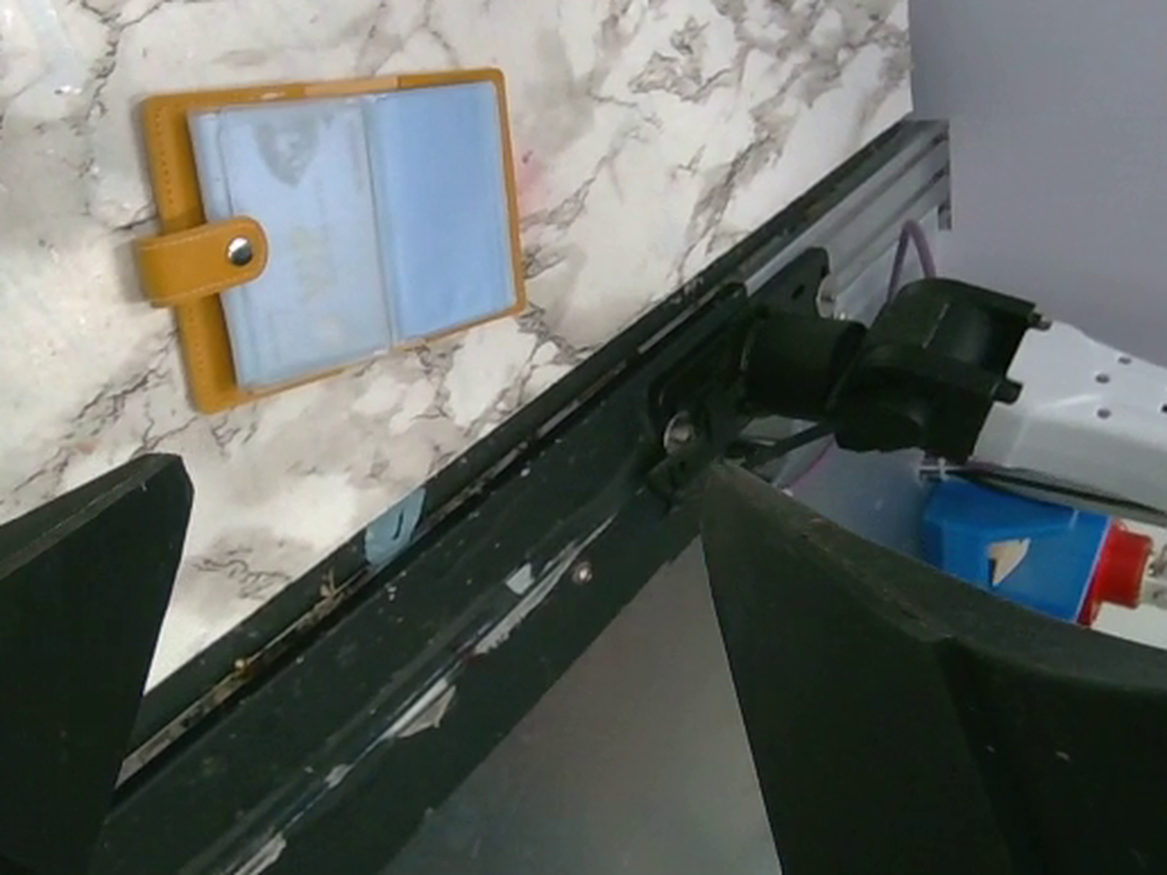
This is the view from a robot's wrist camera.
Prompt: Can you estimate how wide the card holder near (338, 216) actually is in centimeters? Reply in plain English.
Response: About 10.0 cm, judging by the image.

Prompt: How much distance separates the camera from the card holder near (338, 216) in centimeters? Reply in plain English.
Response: It's 31.5 cm away.

